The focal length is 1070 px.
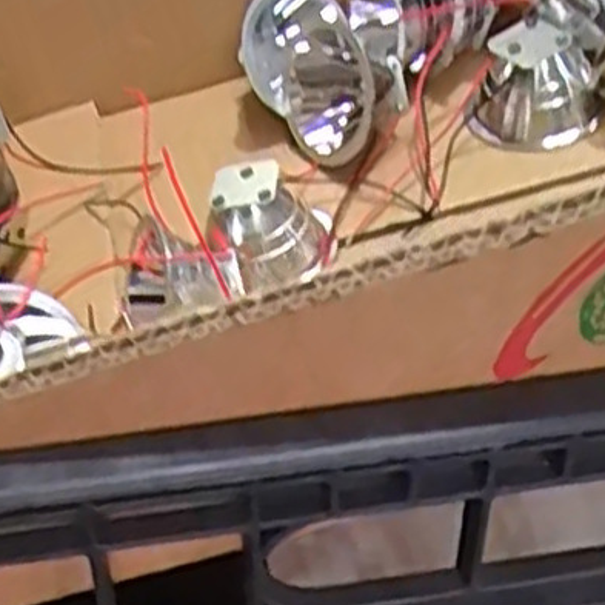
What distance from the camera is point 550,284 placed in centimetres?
19.3

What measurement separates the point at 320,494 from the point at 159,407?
39 mm

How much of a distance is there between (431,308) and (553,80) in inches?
6.44

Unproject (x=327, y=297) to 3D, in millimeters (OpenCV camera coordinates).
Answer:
(4, -1, 184)

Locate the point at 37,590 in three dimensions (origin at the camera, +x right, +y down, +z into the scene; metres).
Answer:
(-0.061, 0.066, 0.241)

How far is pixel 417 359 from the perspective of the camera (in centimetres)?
20.2

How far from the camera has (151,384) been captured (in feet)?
0.624

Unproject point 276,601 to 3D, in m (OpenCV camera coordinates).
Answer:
(-0.006, 0.065, 0.230)

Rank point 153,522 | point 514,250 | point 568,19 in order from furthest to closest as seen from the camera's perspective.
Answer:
point 568,19 > point 153,522 > point 514,250

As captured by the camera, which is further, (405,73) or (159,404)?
(405,73)

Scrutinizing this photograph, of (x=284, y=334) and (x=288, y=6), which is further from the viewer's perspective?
(x=288, y=6)

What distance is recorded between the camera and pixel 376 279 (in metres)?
0.182

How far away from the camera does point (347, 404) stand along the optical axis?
8.14 inches

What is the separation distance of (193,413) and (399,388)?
4.0 centimetres

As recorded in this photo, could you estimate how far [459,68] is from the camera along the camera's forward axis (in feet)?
1.162

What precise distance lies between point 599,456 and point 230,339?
8.6 cm

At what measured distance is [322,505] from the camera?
0.214m

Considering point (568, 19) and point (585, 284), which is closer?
point (585, 284)

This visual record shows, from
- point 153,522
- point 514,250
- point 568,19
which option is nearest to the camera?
point 514,250

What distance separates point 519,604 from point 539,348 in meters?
0.074

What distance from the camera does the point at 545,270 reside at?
0.190 metres

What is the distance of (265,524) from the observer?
0.701ft

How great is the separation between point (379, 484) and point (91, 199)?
170 millimetres
